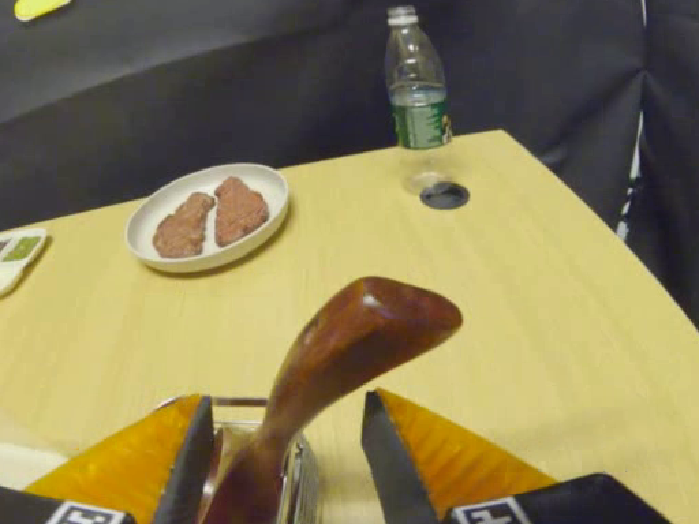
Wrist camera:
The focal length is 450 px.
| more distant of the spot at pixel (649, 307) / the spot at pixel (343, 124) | The spot at pixel (343, 124) |
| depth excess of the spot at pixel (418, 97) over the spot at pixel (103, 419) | 12.5 cm |
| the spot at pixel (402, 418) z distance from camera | 13.1 cm |
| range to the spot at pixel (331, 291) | 37.3 cm |
